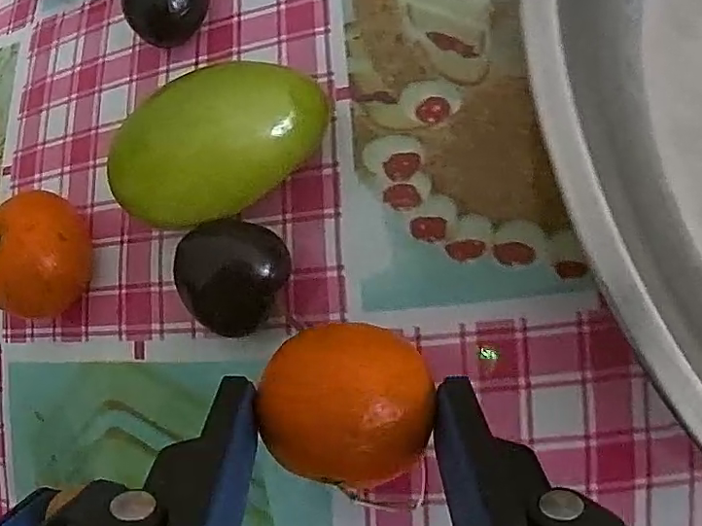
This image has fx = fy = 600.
Judging by the image, which way, down or up, should the big green mango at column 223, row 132 go to reach the dark plum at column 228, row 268?
Answer: Down
Assess: is the dark plum narrow enough for a finger spread of 0.4 inches?
Answer: No
